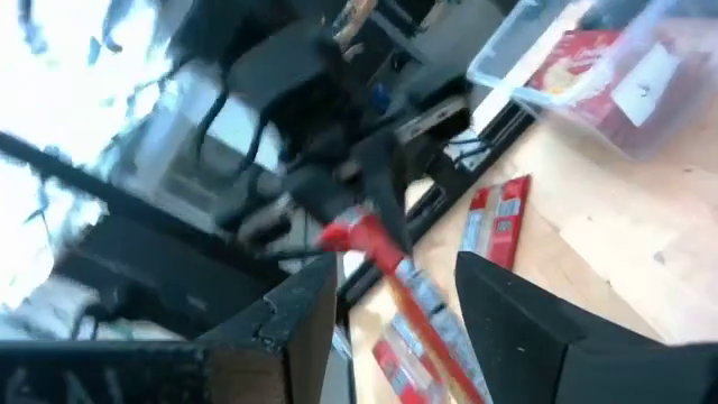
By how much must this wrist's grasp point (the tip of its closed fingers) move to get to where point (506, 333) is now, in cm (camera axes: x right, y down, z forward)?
(2.0, 0.9, -3.3)

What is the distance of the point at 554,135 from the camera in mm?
543

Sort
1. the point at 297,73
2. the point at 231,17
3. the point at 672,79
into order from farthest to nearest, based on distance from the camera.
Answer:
the point at 672,79 > the point at 231,17 > the point at 297,73

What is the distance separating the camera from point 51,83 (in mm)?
3187

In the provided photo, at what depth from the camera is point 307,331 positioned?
7.0cm

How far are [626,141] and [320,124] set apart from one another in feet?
1.18

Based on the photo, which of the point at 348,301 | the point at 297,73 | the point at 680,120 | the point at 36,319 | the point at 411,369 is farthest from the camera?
the point at 36,319

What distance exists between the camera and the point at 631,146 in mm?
397

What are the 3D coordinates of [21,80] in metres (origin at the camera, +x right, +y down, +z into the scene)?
(-2.864, -1.050, 3.042)

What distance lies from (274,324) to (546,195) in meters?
0.51

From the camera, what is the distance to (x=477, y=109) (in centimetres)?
76.2

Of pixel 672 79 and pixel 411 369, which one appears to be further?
pixel 411 369

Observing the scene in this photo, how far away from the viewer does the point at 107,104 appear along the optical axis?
144.76 inches

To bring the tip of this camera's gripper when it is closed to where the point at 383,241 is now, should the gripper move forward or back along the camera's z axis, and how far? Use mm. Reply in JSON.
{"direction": "forward", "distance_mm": 82}

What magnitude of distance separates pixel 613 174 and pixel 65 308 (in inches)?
105.99

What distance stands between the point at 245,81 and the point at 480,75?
409 millimetres

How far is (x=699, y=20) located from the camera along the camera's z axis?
0.33 metres

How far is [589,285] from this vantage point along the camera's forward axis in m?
0.39

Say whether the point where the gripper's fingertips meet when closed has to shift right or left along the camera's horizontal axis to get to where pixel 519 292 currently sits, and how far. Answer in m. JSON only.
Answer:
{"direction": "right", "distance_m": 0.023}

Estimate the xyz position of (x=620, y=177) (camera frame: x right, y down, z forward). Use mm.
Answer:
(304, -31, 419)

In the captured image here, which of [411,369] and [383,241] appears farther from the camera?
[411,369]

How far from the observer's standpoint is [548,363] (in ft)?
0.21

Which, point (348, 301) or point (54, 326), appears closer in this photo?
point (348, 301)

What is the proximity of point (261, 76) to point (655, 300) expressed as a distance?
384 mm

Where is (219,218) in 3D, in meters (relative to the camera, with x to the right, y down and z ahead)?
(-0.087, 0.009, 0.223)

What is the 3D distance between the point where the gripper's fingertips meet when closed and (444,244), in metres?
0.54

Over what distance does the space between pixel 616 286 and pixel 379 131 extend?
314 mm
